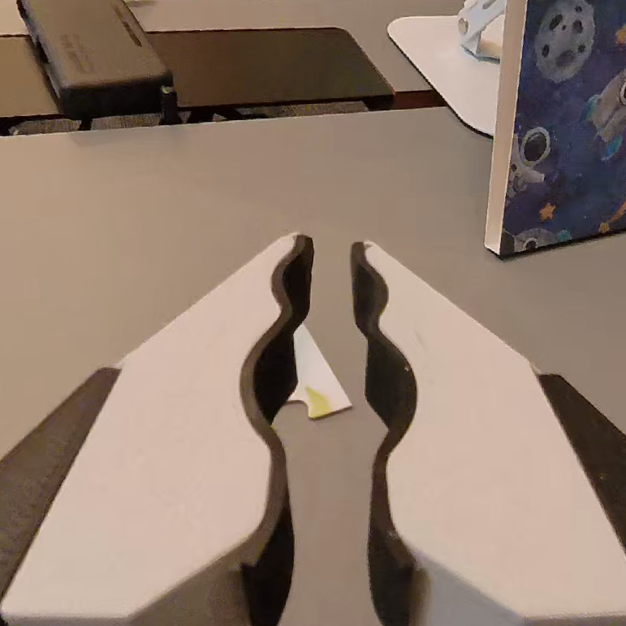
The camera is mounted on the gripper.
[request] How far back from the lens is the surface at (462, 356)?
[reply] 99mm from the camera.
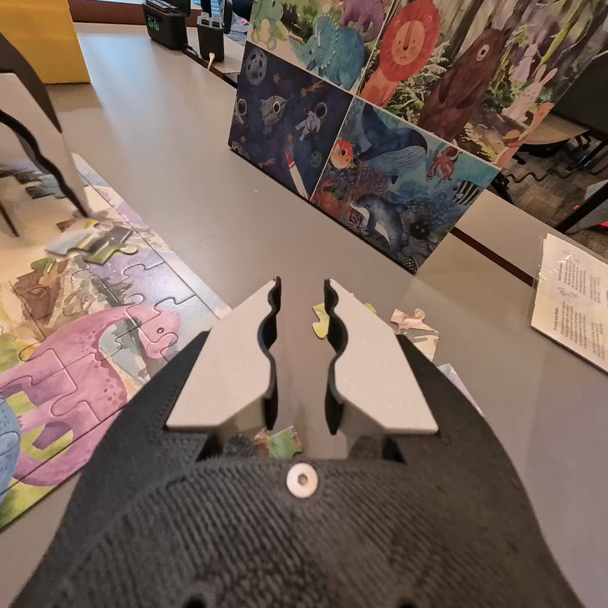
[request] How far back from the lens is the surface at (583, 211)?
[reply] 1341mm from the camera.
